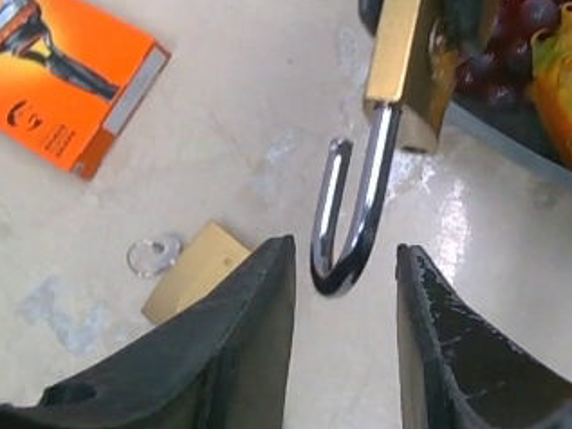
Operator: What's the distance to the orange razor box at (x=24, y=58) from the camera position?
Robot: The camera is 476 mm from the orange razor box at (x=24, y=58).
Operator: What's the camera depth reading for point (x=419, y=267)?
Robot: It's 125 mm away.
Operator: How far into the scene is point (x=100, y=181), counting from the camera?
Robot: It's 466 mm away.
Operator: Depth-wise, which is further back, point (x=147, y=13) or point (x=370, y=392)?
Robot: Point (x=147, y=13) is farther.
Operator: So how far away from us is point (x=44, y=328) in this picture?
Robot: 455 mm, roughly.
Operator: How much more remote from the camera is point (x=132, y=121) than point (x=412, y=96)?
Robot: Roughly 348 mm.
